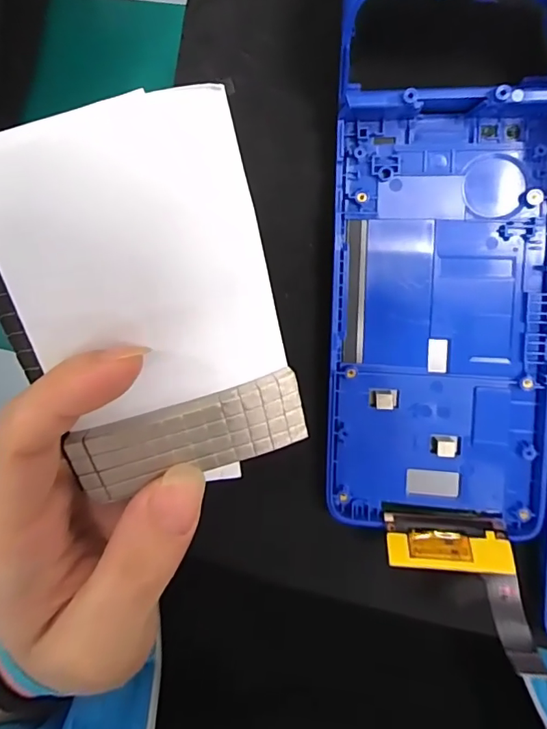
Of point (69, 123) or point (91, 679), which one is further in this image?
point (91, 679)

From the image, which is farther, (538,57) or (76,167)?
(538,57)

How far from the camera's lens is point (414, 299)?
19.7 cm

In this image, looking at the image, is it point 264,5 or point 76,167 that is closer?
point 76,167

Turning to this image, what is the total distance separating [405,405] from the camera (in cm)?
20.5

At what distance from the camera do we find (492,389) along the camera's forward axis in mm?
202

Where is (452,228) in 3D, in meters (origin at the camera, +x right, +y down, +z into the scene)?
(0.068, -0.054, 0.188)

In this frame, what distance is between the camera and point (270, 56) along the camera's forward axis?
182 mm

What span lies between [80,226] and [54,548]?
0.323 ft

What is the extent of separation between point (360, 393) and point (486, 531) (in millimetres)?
68

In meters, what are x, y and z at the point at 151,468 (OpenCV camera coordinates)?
(-0.039, 0.031, 0.158)

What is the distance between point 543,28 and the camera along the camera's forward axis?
0.573ft

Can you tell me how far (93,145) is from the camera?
136 millimetres

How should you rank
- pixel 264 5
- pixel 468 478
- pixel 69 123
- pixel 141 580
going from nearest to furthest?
pixel 69 123
pixel 141 580
pixel 264 5
pixel 468 478

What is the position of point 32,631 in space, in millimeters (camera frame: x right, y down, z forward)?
(-75, 79, 159)

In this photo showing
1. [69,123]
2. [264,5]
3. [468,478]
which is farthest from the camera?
[468,478]

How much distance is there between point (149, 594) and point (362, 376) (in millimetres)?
107

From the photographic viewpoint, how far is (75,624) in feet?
0.51

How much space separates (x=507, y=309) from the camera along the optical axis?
0.19 meters

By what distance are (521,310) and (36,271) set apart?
0.17m

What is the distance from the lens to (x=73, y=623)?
6.14 inches

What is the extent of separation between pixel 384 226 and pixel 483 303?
4.7 centimetres

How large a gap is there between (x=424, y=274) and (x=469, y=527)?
0.325 ft
